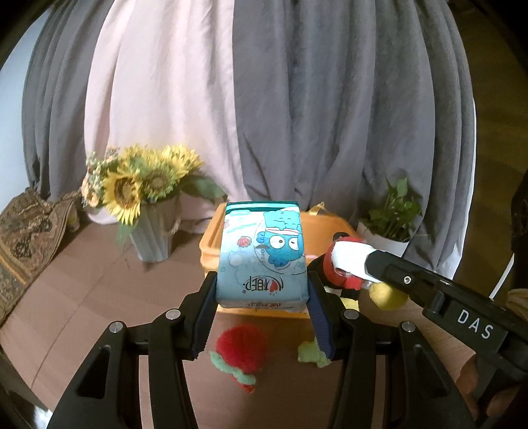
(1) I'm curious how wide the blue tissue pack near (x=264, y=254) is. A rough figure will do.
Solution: 5 centimetres
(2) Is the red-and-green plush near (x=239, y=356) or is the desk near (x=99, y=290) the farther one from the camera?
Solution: the desk
